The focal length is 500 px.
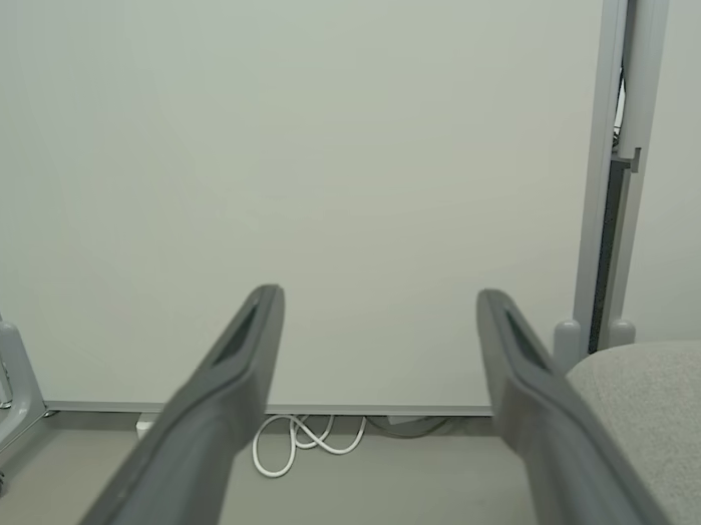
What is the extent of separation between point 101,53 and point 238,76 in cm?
19.6

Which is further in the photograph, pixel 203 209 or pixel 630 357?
pixel 203 209

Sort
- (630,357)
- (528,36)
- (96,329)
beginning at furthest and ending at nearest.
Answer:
1. (96,329)
2. (528,36)
3. (630,357)

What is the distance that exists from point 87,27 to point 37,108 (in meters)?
0.148

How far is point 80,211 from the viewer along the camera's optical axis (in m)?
0.798

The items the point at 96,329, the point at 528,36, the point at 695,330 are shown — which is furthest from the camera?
the point at 96,329

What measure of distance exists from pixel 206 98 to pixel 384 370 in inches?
19.65

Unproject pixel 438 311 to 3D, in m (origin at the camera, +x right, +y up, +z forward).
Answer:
(0.138, -0.078, 0.770)

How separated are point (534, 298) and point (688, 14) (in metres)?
0.423

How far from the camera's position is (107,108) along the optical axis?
0.734 meters

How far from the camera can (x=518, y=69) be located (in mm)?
635

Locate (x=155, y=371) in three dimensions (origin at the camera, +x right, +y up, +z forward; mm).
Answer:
(-346, -194, 887)

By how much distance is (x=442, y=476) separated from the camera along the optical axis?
2.575ft

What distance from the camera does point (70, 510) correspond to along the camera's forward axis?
2.584 ft

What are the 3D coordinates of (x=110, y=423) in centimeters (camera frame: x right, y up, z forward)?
(-47.8, -32.2, 99.3)

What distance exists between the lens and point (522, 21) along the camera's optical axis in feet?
2.017

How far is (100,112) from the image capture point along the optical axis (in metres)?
0.737

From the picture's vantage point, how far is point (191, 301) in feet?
2.709

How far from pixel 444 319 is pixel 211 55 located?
51.1 cm

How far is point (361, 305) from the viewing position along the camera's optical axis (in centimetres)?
78.5

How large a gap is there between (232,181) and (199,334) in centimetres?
27.3

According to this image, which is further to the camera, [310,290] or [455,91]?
[310,290]

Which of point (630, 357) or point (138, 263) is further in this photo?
point (138, 263)
